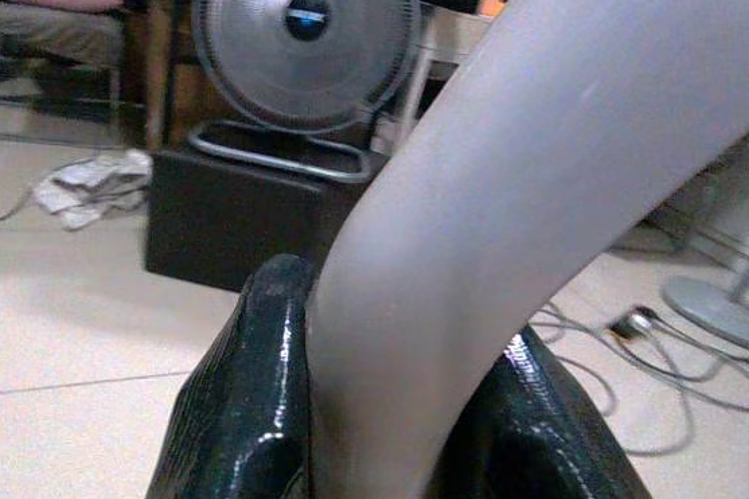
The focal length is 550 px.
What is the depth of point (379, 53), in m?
1.027
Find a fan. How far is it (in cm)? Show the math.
Location: (308, 6)
Edges: (194, 14), (410, 58)
Size in pixels = sqrt((410 - 194)^2 + (58 - 14)^2) = 220 px
Real size ≈ 41.1 cm
Distance = focal length * real size / size in pixels = 550 * 41.1 / 220 = 102.8 cm
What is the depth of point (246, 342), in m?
0.058
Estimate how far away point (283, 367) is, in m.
0.057
